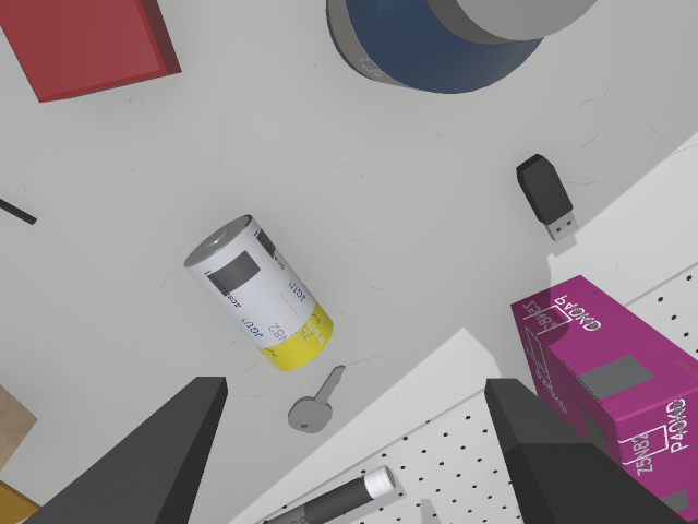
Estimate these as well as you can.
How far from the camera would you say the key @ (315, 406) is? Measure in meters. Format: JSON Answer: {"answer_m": 0.227}
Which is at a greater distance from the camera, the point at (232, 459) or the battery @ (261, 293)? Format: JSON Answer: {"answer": "point at (232, 459)"}
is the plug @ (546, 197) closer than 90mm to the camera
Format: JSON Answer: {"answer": false}
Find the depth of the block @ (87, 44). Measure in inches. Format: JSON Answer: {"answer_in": 5.1}
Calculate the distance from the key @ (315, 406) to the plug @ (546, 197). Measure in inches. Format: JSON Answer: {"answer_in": 6.1}
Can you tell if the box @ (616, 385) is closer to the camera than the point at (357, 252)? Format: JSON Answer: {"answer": true}
